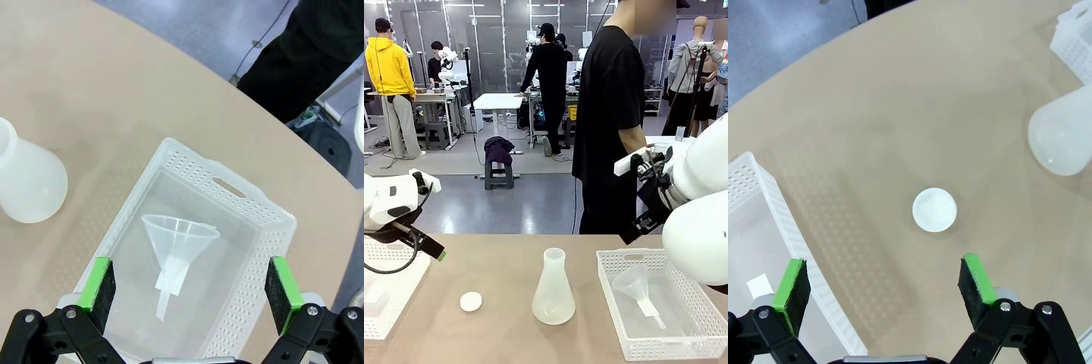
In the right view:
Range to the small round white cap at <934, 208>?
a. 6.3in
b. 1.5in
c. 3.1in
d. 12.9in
d

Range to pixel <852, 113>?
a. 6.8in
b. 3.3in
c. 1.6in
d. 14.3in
d

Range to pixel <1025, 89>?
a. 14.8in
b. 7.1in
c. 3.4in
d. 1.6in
a

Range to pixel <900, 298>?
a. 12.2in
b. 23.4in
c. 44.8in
a

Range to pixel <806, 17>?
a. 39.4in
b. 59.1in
b

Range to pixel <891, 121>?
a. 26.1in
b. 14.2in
b

